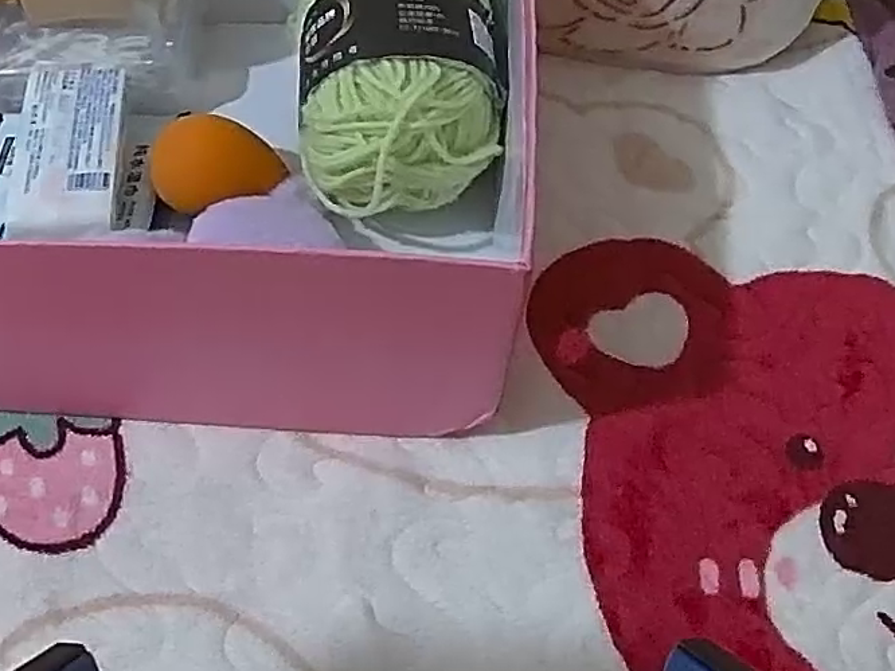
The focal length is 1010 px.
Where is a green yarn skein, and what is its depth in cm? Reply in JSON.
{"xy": [401, 132], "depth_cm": 32.1}
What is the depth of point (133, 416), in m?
0.35
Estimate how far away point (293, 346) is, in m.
0.29
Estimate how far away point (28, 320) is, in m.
0.28
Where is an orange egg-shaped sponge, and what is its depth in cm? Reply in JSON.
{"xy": [206, 156], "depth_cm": 35.9}
